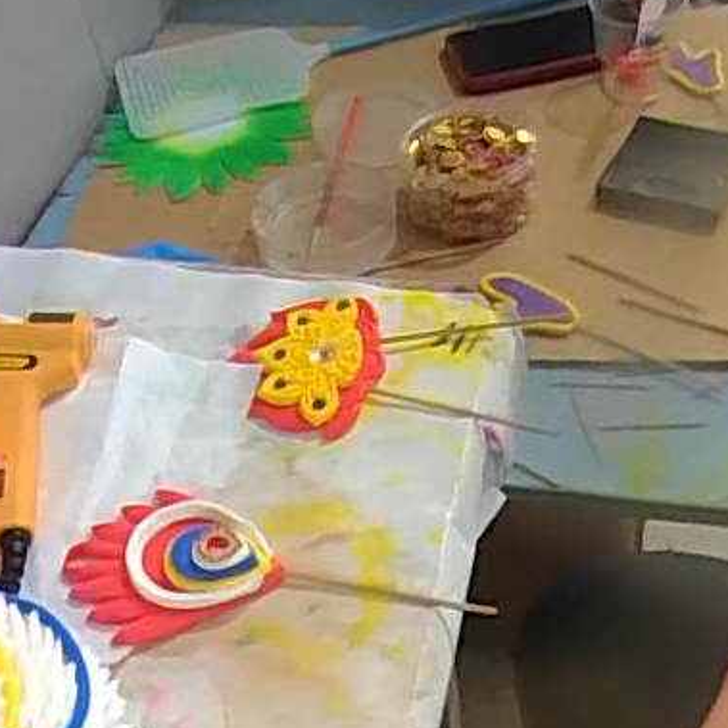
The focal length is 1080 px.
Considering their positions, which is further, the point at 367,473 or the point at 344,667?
the point at 367,473

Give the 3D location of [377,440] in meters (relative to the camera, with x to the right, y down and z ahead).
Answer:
(0.006, 0.035, 0.497)

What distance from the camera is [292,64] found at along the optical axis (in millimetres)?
1000

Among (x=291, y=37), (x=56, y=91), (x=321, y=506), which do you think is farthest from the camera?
(x=291, y=37)

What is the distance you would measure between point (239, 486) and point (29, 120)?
536 millimetres

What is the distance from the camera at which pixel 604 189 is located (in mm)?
823

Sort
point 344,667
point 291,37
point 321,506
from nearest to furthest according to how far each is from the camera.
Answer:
point 344,667 < point 321,506 < point 291,37

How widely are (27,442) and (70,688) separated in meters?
0.161

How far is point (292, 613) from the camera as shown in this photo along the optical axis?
1.465 feet

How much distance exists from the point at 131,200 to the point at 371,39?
30.0cm

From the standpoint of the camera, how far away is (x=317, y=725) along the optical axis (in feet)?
1.353

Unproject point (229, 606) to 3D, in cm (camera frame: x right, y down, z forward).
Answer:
(-5.5, 9.9, 44.7)

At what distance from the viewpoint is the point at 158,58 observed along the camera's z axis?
39.61 inches

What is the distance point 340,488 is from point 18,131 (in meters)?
0.566

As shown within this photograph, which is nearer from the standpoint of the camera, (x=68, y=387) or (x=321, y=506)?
(x=321, y=506)

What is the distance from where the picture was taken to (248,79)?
97.6cm

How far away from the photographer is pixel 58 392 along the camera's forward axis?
0.529m

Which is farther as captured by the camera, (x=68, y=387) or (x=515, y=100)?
(x=515, y=100)

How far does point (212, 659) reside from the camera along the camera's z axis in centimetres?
43.9

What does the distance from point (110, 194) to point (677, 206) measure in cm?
45.1

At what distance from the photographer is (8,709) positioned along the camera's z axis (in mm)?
357

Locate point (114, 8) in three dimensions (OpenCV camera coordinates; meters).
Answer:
(-0.262, -0.373, 1.125)

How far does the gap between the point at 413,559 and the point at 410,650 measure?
0.132 feet
